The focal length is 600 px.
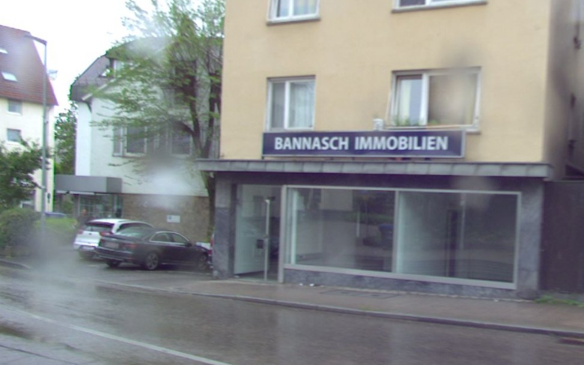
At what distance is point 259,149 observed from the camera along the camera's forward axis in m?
15.9

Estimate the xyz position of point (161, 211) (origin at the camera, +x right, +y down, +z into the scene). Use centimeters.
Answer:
(-570, 130, 2818)

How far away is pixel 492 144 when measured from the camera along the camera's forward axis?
12560mm

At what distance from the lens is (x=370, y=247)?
2305cm

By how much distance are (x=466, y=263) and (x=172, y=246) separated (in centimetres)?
1057

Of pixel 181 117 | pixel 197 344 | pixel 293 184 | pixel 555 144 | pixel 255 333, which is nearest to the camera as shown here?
pixel 555 144

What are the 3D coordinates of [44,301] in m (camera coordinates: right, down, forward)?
(-5.12, 2.46, 13.50)

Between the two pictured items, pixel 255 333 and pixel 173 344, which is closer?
pixel 255 333

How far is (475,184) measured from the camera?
1262 centimetres

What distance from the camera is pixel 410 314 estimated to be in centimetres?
1004

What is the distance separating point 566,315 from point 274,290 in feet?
22.8

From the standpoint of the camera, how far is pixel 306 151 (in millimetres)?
14662

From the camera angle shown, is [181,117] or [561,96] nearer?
[561,96]

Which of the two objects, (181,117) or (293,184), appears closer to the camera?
(293,184)

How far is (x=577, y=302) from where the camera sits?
1149 cm

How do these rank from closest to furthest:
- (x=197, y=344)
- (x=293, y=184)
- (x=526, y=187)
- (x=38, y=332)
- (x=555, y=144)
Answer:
(x=38, y=332), (x=526, y=187), (x=555, y=144), (x=293, y=184), (x=197, y=344)

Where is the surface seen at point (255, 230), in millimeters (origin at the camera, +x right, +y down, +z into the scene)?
(-982, 1301, 17120)

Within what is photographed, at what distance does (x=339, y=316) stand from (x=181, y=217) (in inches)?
717

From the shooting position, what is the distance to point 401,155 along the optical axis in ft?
43.5

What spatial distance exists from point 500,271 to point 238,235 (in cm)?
768

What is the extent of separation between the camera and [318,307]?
11.3 meters

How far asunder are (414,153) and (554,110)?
11.2 feet

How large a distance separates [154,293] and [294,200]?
394 cm
